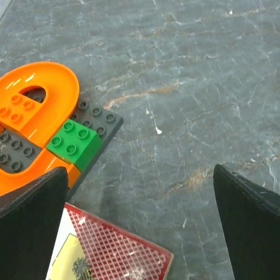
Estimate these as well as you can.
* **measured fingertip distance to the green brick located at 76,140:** 8 centimetres
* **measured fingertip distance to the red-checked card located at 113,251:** 6 centimetres
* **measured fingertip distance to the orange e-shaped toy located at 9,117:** 14 centimetres
